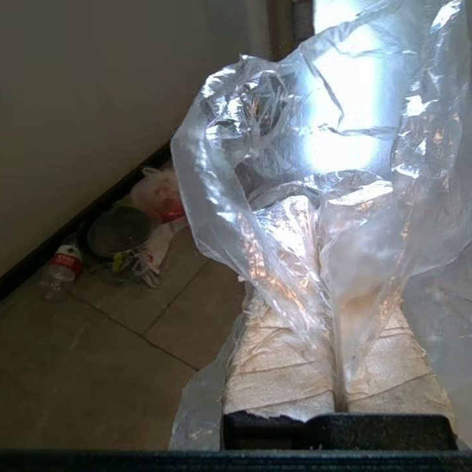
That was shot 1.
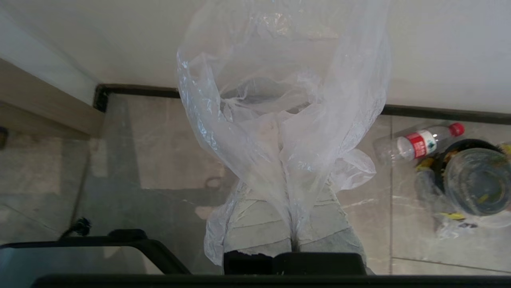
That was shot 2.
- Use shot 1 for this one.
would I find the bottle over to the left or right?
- Left.
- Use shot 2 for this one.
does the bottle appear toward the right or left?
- Right.
